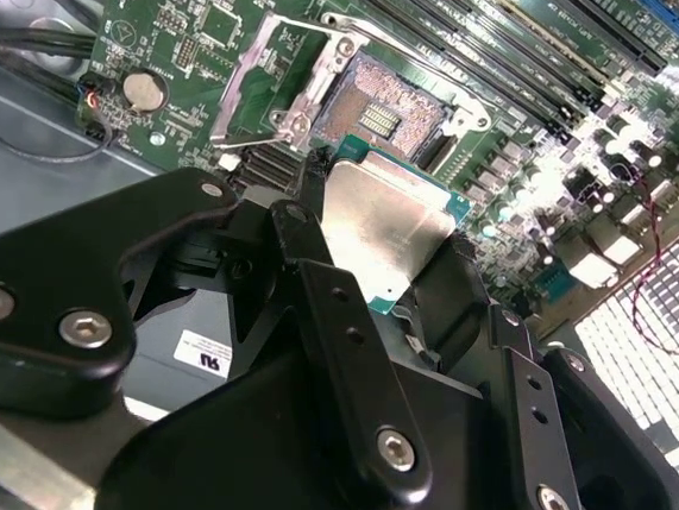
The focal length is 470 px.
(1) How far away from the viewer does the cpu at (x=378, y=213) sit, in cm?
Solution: around 14.3 centimeters
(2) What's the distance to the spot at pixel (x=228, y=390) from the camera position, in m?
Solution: around 0.070 meters
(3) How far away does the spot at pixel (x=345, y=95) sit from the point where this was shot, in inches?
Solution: around 9.5 inches
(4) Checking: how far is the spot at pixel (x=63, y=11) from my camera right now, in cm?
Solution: around 24.1 centimeters
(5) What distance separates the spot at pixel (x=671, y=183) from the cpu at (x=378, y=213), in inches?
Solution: around 7.9 inches
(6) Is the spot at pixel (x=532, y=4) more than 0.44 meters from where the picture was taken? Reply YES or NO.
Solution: NO
